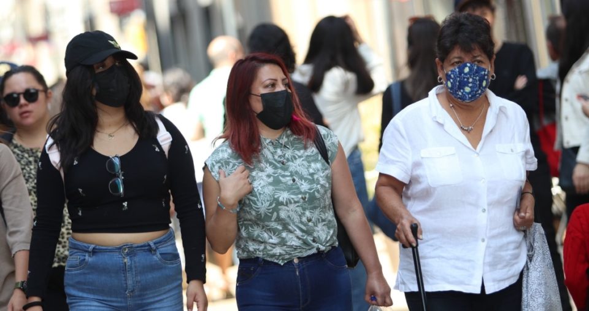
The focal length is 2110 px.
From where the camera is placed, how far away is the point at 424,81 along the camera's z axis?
44.3 ft

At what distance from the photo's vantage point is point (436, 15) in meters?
30.9

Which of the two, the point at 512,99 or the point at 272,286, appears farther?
the point at 512,99

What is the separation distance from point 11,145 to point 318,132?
2.82 metres

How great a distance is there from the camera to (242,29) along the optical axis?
47625 mm

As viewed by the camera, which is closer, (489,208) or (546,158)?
(489,208)

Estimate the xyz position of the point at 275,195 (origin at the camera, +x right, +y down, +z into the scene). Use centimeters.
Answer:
(-9, 19, 978)

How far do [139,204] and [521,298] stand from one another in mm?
1853

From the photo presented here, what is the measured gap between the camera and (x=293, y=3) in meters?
39.4

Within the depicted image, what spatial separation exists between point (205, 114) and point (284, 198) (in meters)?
9.32

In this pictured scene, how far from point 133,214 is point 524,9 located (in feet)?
54.3

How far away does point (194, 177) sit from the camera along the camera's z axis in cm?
1056

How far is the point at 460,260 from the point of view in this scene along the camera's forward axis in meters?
9.80

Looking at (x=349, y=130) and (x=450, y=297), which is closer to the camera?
(x=450, y=297)

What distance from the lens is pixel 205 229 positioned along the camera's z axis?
1037 centimetres

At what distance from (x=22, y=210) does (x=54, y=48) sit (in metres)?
66.9

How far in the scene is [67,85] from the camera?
10.3 m

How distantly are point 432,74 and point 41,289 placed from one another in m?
4.09

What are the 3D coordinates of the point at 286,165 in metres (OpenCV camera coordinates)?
(-0.04, 0.04, 9.97)

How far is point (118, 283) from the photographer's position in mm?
9828

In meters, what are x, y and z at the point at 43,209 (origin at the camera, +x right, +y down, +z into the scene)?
(-1.22, 0.26, 10.30)
